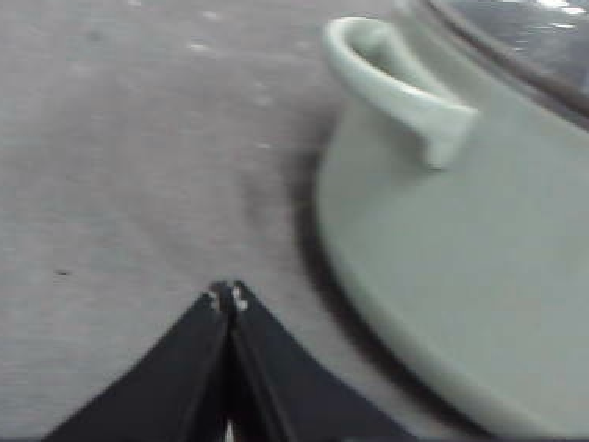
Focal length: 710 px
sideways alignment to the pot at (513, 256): 9.4 centimetres right
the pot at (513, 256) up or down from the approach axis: down
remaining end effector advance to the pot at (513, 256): 9.3 centimetres
